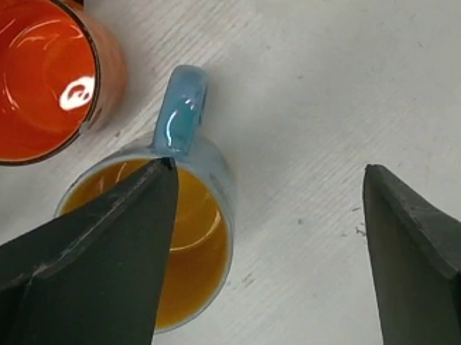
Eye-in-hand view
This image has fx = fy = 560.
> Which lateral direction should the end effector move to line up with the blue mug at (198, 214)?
left
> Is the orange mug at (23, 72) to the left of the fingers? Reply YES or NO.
YES
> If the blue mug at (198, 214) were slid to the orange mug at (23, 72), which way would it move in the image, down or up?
up
